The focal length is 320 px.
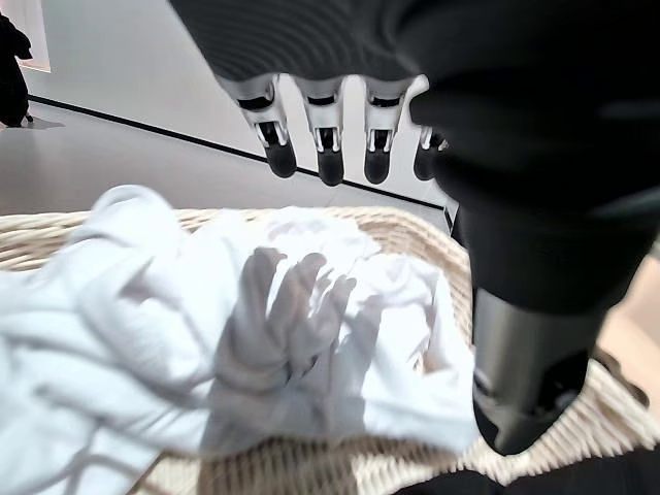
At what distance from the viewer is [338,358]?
0.204 m

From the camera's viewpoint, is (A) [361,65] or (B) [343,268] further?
(B) [343,268]

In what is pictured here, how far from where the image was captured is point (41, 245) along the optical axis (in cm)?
22.4

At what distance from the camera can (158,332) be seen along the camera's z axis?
181 millimetres

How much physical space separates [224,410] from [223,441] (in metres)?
0.018

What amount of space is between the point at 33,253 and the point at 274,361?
0.186 m

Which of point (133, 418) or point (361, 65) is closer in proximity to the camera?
point (361, 65)

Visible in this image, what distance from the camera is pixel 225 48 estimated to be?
3.03 inches

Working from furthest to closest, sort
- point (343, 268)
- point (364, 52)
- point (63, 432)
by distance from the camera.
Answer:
point (343, 268), point (63, 432), point (364, 52)

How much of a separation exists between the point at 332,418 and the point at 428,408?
58 millimetres

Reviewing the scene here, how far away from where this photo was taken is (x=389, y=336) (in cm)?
21.2

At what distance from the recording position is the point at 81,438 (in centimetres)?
16.0

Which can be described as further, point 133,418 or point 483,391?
point 133,418

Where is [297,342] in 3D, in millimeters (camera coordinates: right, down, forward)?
(-24, 46, 195)

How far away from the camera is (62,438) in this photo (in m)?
0.157

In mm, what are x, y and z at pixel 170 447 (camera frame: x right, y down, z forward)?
(-91, 99, 177)

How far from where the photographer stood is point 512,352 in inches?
2.68

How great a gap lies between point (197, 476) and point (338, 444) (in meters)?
0.081

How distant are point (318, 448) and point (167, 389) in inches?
3.81

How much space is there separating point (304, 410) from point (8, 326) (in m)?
0.168

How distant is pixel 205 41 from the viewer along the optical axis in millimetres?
77

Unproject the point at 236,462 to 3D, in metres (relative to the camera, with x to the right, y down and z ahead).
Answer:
(-0.058, 0.113, 0.187)

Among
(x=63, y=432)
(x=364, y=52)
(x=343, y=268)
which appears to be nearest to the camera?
(x=364, y=52)
